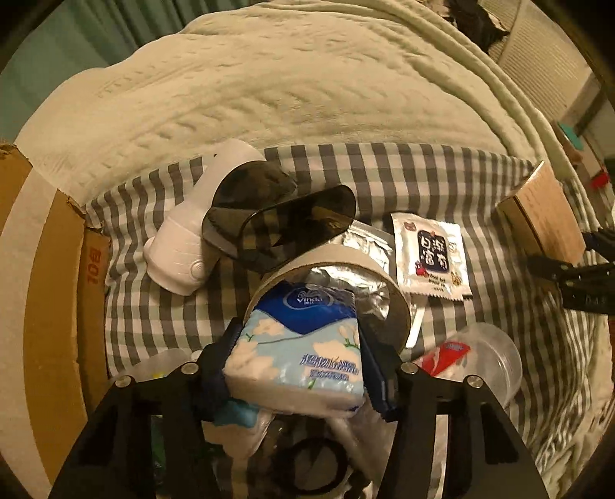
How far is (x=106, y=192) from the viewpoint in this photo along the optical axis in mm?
146

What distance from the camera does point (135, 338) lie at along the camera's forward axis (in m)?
0.132

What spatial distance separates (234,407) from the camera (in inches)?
3.01

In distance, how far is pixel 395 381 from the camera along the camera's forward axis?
67 mm

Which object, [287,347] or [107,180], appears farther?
[107,180]

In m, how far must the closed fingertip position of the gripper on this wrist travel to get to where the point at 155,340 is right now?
0.100

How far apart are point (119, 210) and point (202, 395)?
6.63 inches

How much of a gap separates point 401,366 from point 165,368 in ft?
0.446

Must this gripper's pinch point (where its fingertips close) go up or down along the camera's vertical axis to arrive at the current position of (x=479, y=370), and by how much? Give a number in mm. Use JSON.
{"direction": "down", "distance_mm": 31}

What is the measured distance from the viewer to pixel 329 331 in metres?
0.088

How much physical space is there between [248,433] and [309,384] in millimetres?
39

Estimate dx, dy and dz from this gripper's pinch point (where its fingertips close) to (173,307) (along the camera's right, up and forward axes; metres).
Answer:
(-0.084, 0.004, 0.006)

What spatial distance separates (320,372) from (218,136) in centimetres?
15.9

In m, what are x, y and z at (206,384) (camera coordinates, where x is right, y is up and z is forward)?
(-0.031, -0.041, 0.065)

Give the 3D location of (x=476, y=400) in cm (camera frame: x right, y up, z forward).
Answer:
(5.7, -4.5, 4.9)

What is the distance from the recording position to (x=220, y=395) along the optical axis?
0.067m

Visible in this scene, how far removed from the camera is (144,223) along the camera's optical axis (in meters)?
0.149

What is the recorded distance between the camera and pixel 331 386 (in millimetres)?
69

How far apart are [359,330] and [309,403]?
0.039 m

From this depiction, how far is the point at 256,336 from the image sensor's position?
87 millimetres

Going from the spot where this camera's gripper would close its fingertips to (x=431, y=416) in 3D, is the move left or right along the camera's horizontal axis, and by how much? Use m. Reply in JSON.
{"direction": "right", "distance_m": 0.037}

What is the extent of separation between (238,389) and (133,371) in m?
0.114

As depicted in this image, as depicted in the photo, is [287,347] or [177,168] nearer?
[287,347]

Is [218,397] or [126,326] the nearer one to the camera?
[218,397]

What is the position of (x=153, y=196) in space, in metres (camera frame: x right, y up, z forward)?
(-0.111, 0.048, 0.148)
